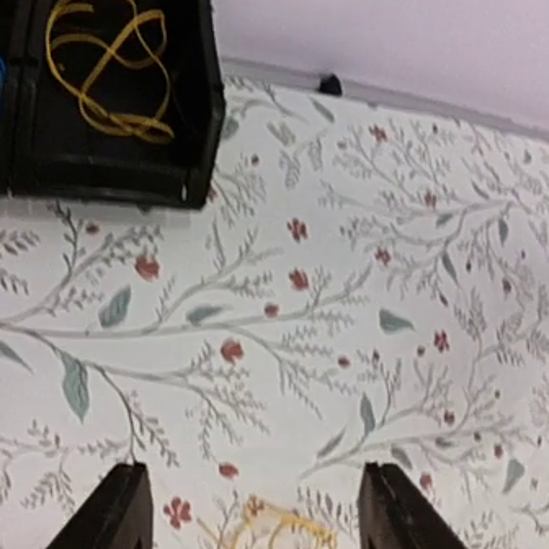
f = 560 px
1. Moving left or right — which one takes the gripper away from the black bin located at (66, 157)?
right
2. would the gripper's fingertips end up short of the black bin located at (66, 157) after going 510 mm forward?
no
